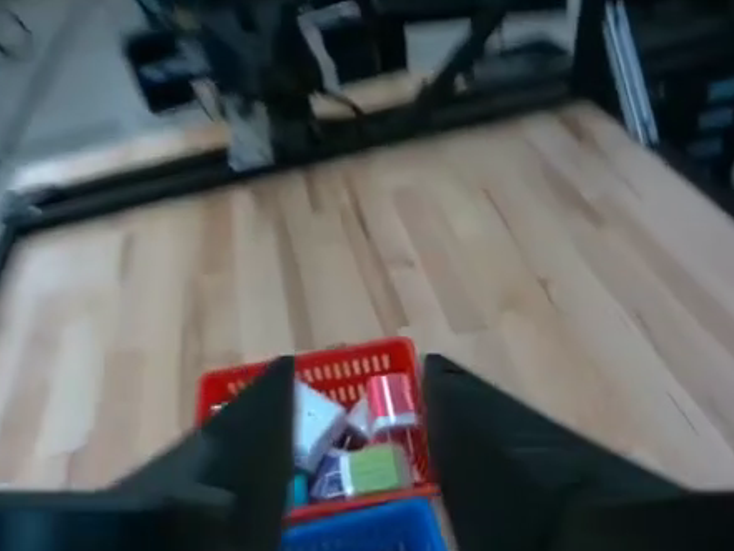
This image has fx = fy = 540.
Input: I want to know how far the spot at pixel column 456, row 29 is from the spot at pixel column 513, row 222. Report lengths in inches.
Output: 17.9 inches
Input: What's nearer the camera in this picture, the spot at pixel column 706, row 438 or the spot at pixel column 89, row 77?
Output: the spot at pixel column 706, row 438
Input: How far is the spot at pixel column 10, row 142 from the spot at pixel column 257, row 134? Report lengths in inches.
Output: 111.9 inches
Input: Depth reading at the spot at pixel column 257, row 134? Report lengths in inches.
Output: 26.6 inches
